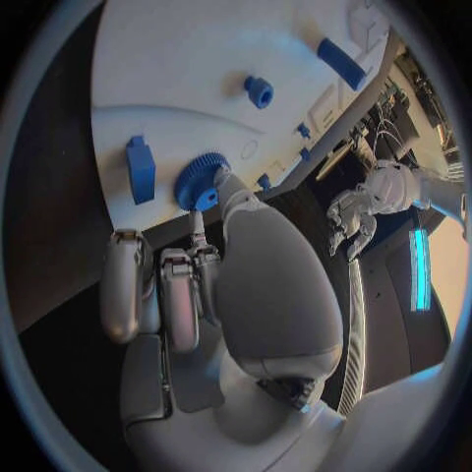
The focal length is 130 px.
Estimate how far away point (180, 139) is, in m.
0.08
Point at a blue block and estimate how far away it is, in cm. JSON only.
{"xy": [142, 167], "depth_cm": 5.0}
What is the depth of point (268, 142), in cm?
14.9
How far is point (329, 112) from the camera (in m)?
0.15
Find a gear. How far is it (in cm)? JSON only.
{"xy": [201, 183], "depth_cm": 10.9}
